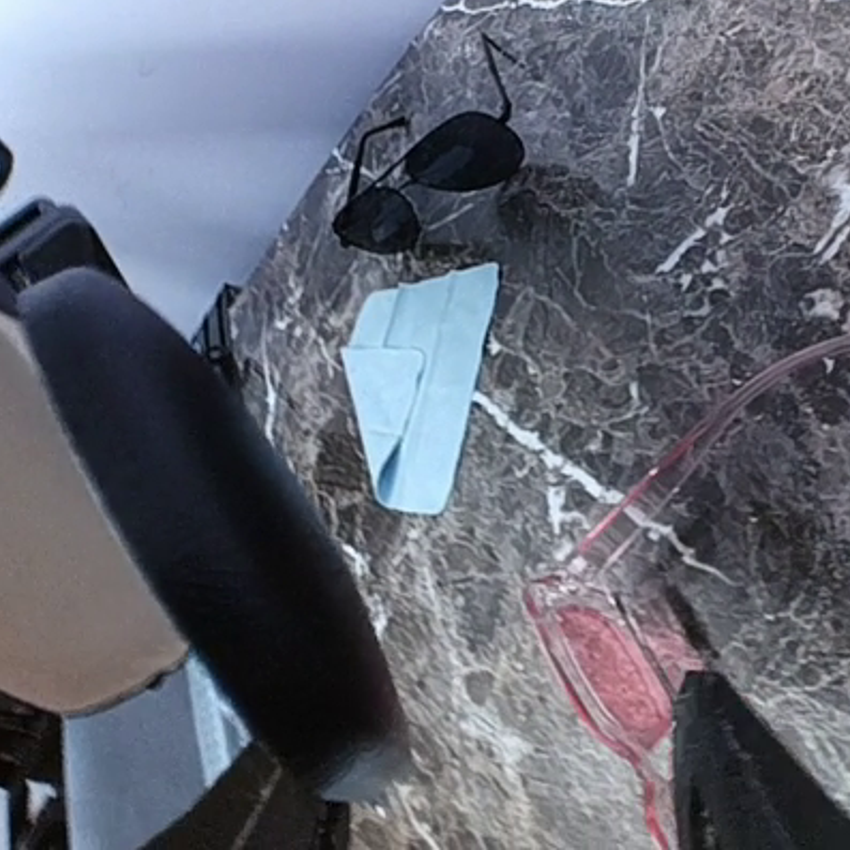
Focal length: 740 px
Question: By how much should the gripper move forward to bring its tips level with the light blue cloth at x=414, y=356? Round it.
Answer: 0.30 m more.

Question: Need the left-right offset of the light blue cloth wrt the fingertips. Round it.
Answer: My estimate is 0.06 m left.

